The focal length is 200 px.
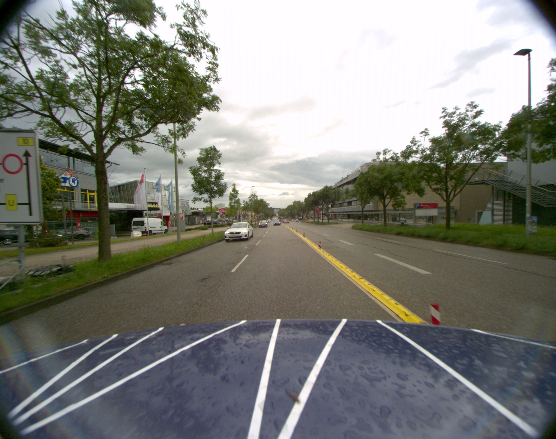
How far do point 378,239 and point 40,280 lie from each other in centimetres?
1591

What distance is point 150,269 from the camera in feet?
23.4

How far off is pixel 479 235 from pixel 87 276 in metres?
18.2

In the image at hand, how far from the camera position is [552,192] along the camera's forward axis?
16.1 meters

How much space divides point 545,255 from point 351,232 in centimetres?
1437

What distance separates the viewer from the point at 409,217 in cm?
4345

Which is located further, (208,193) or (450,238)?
(208,193)

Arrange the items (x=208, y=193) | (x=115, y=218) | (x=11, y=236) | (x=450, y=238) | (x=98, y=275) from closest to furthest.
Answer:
(x=98, y=275)
(x=450, y=238)
(x=208, y=193)
(x=11, y=236)
(x=115, y=218)

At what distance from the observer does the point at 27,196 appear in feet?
13.5

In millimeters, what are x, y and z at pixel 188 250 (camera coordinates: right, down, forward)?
(-4884, 1574, 10576)

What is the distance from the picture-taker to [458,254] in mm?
8460

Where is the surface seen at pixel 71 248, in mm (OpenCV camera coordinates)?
(-11810, 1520, 11113)

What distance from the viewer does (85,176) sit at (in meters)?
28.1

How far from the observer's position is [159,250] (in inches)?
368

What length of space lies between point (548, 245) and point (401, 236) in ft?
26.4

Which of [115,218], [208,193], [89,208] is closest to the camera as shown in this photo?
[208,193]

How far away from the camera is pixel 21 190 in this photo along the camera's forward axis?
4.13 metres

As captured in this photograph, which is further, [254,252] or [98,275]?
[254,252]

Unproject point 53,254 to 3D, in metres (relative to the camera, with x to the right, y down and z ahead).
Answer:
(-11.18, 1.63, 9.69)

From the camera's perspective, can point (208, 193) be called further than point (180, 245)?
Yes

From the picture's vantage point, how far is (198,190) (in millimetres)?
15612

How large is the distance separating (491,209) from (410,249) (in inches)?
951

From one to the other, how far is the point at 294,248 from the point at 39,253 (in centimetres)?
1266
